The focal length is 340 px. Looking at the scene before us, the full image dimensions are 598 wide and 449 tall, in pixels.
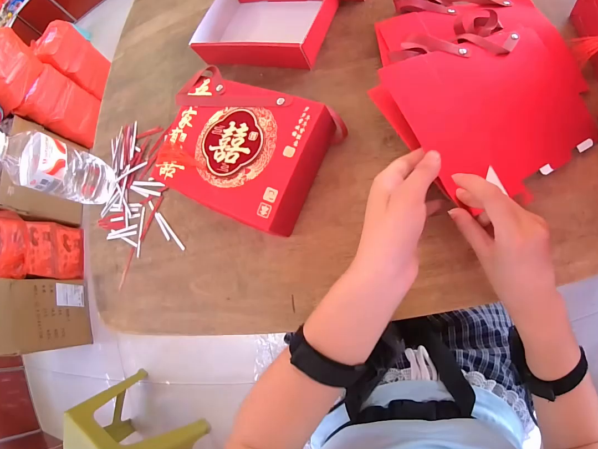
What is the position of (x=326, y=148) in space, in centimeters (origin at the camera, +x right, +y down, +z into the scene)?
(2.9, -8.2, 36.3)

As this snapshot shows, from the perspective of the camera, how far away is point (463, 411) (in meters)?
0.31

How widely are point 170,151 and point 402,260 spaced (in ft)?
0.92

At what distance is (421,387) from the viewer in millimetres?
347

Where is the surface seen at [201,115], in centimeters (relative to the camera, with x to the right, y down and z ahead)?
(-11.4, -12.0, 36.3)

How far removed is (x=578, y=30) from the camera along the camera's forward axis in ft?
0.95

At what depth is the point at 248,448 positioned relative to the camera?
10.40 inches

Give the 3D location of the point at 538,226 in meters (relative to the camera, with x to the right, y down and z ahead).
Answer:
(0.170, 0.002, 0.201)

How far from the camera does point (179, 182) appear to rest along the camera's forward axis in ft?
1.17

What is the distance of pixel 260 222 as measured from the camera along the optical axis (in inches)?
12.52

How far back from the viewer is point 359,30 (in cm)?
39.1

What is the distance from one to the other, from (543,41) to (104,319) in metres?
0.71

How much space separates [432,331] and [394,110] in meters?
0.29

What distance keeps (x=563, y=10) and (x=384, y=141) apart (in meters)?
0.35

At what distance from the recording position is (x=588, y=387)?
0.21m

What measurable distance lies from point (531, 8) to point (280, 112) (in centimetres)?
36.7

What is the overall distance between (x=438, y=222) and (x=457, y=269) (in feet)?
0.17

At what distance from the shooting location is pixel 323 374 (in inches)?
9.86
